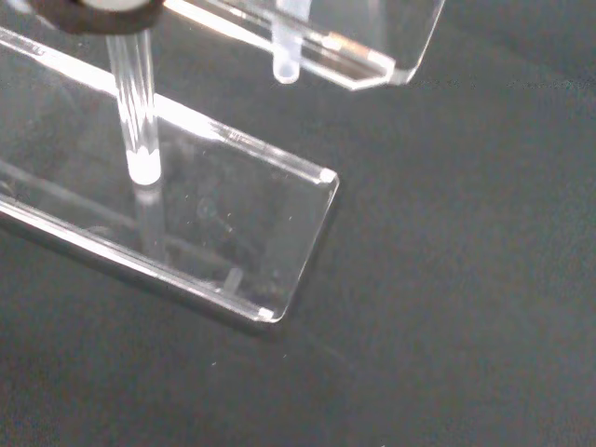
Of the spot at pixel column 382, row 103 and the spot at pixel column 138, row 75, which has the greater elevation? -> spot at pixel column 138, row 75
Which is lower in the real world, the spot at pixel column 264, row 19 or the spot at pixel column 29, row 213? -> spot at pixel column 29, row 213
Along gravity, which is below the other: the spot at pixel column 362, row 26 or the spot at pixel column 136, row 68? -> spot at pixel column 136, row 68
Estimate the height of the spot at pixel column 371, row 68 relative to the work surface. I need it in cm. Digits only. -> 18.5
